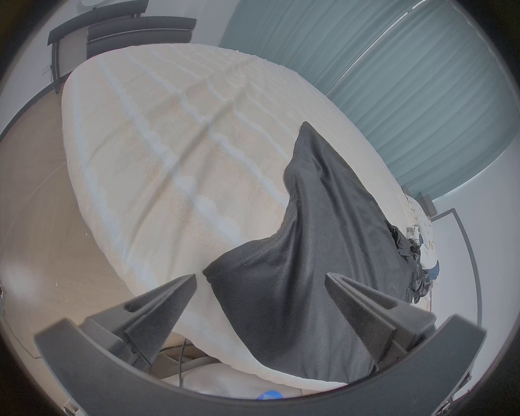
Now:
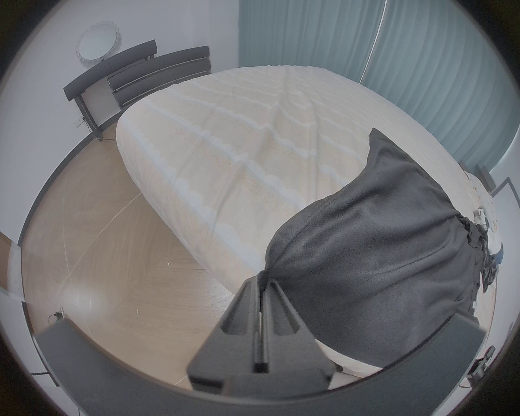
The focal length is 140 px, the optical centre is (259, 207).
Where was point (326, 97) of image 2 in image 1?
[271, 88]
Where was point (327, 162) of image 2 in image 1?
[222, 130]
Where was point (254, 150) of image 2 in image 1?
[152, 110]
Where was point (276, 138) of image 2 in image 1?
[182, 103]
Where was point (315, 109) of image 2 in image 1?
[248, 91]
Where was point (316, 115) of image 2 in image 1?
[243, 95]
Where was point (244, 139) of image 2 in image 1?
[151, 99]
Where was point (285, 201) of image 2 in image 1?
[152, 155]
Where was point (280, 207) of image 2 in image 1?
[145, 159]
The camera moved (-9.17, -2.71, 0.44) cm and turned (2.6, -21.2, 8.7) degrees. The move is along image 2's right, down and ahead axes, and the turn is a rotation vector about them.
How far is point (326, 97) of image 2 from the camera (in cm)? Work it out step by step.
In image 1: (271, 88)
Lens distortion: too large to triangulate
Depth ≈ 32.9 cm
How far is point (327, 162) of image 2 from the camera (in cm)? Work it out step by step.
In image 1: (222, 130)
Lens distortion: too large to triangulate
Depth ≈ 17.9 cm
